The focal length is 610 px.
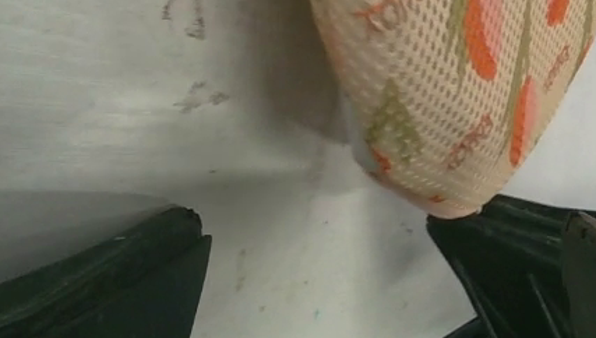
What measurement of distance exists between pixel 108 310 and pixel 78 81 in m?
0.04

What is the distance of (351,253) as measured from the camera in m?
0.23

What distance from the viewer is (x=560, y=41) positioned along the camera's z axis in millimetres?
192

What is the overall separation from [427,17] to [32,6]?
0.242ft

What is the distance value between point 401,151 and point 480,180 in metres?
0.04

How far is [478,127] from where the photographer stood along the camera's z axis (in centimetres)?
15.4

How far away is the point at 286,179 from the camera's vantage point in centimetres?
18.6

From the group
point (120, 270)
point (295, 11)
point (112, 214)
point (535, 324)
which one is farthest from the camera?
point (535, 324)

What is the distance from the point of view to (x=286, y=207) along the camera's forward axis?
189mm

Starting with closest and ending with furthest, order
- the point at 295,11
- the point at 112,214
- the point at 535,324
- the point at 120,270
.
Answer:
the point at 120,270 → the point at 112,214 → the point at 295,11 → the point at 535,324

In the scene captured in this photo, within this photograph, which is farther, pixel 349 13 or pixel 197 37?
pixel 197 37

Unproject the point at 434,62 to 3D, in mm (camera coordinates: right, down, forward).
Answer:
(30, -24, 130)

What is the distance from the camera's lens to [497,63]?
15.3 centimetres

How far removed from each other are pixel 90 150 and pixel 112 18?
27mm

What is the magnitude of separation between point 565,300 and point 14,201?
0.518 ft

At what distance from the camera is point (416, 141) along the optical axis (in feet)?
0.46

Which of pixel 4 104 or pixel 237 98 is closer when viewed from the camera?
pixel 4 104

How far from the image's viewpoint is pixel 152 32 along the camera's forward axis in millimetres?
133

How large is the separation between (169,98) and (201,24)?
1.8 cm

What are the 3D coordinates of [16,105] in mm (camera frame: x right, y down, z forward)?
(-50, -12, 117)

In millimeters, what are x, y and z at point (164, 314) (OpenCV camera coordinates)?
(-27, 30, 131)

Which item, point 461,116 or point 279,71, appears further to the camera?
point 279,71

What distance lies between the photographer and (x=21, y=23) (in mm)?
113
